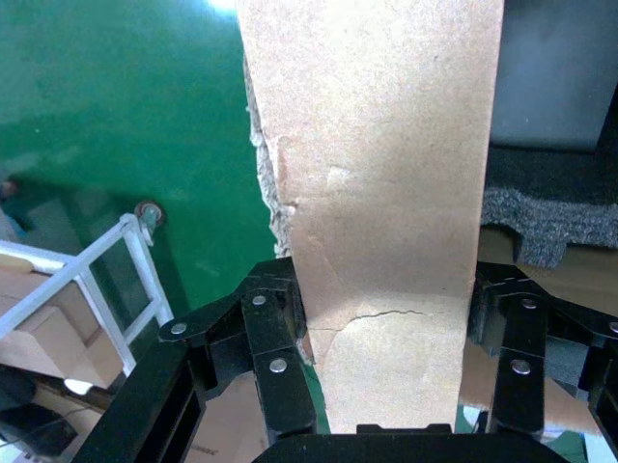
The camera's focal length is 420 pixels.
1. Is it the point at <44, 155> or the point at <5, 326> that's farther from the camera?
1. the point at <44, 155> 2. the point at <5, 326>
1. the point at <44, 155>
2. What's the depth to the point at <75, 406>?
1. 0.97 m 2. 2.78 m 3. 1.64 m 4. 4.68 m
3. 1.64 m
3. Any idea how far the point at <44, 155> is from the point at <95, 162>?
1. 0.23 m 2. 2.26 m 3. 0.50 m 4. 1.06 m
1. 0.23 m
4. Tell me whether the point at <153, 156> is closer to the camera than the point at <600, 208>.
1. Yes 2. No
2. No
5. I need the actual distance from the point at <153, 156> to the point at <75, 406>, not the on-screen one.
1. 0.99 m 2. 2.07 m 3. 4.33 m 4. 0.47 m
1. 0.99 m
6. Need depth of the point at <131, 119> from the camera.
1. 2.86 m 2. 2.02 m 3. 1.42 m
3. 1.42 m
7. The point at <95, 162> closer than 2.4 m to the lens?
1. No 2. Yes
2. Yes
